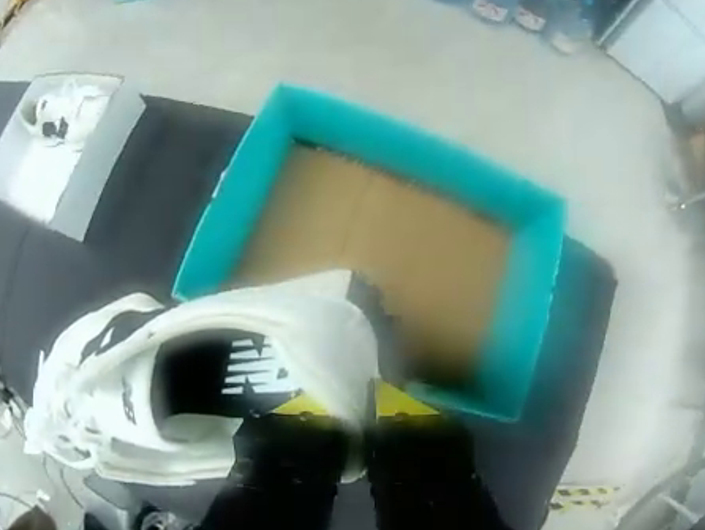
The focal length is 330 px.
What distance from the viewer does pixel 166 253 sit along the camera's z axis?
477mm

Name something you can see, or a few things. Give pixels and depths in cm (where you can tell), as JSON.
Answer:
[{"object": "white sneaker", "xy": [165, 374]}, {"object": "teal shoebox", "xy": [225, 215], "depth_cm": 37.8}]

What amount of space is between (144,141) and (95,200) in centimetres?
14.3

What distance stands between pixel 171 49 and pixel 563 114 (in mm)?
2261

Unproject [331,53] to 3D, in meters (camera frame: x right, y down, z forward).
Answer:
(-0.114, -1.065, 1.440)

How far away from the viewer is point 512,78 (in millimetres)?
1473

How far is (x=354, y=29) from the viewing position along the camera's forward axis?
4.850ft

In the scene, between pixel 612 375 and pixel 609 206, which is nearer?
pixel 612 375

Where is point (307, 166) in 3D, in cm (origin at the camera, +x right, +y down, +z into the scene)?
(-7.1, -15.2, 50.1)

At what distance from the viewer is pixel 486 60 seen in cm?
148.2

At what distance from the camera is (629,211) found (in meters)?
1.38

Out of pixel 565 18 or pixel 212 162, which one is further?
pixel 565 18

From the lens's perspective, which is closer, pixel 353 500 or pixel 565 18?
pixel 353 500

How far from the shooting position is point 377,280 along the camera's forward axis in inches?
19.05

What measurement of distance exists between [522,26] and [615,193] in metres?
1.23

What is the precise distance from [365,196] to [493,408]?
35.3cm

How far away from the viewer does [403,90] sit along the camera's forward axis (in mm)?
1416

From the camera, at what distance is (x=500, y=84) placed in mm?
1458
